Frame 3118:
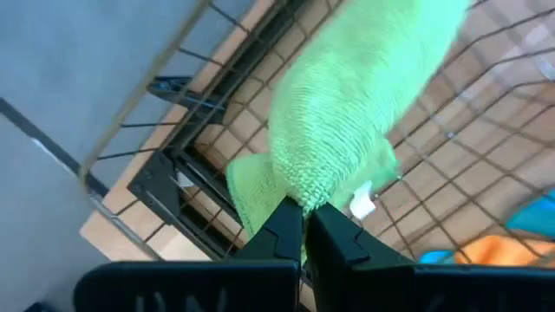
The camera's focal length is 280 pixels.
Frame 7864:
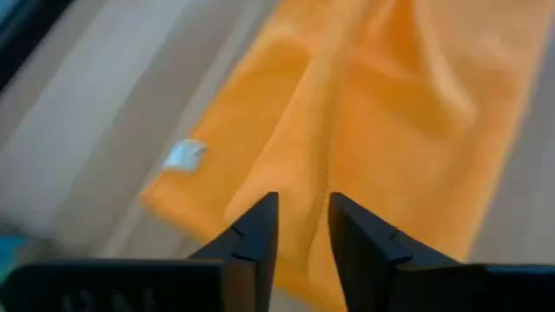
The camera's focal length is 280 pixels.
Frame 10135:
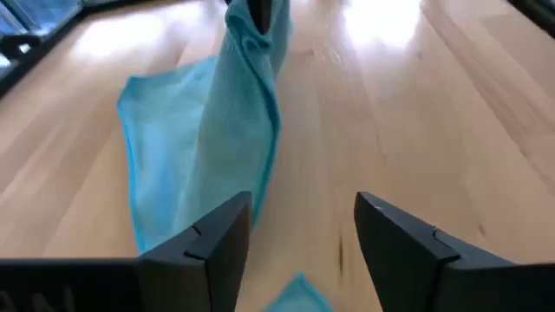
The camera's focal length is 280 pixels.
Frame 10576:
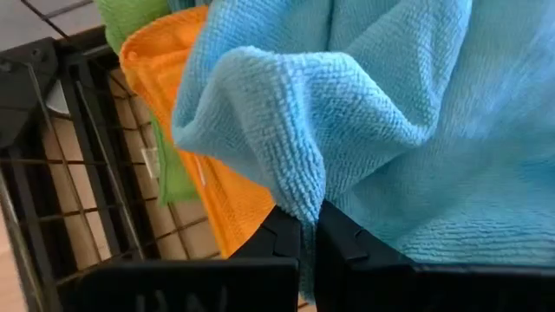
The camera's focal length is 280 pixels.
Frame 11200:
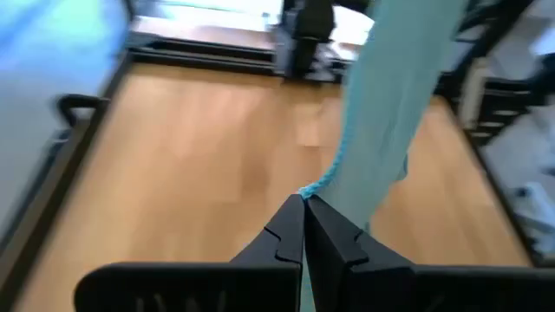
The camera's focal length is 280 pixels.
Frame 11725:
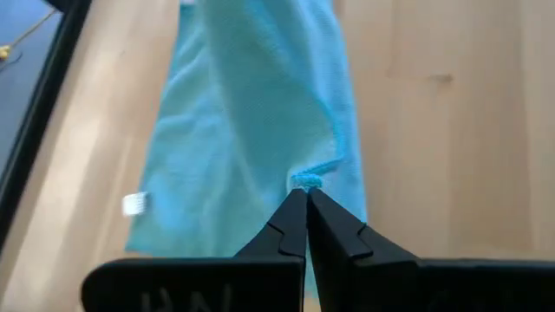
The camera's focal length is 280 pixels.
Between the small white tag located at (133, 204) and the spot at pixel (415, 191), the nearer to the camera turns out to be the spot at pixel (415, 191).
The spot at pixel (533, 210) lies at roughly 17.9 cm from the camera.
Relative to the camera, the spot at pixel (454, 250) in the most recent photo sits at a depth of 18.7 cm.
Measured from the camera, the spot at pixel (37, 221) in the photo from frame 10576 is 16.9 cm away.
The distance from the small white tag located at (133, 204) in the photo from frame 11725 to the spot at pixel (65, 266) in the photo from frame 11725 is 10.7 cm.
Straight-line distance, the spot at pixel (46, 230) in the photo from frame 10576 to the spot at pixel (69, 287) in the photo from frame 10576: 3.8 cm.
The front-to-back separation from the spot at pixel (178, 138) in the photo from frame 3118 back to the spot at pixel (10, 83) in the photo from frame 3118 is 89.0 cm.
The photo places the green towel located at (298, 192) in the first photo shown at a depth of 9.6 cm.
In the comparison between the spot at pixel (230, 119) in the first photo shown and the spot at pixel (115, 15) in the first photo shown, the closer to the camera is the spot at pixel (230, 119) in the first photo shown.
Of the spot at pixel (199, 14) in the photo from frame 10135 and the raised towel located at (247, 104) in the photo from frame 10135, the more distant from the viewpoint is the spot at pixel (199, 14) in the photo from frame 10135.
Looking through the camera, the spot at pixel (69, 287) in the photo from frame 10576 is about 16.5 cm away.
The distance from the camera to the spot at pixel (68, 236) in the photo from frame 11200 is 36.6 cm.
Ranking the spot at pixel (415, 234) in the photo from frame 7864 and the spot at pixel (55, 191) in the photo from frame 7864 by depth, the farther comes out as the spot at pixel (55, 191) in the photo from frame 7864.
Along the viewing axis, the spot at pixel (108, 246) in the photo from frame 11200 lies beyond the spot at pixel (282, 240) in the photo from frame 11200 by 29.8 cm.
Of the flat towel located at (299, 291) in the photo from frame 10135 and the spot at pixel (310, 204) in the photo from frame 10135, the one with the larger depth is the spot at pixel (310, 204) in the photo from frame 10135.
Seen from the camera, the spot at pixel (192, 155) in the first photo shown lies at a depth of 27.3 cm.
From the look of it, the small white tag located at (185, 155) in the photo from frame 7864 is 18.9 cm from the camera.
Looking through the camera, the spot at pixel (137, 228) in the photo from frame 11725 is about 27.8 cm away.
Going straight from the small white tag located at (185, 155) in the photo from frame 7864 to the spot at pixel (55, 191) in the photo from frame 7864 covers 9.5 cm.
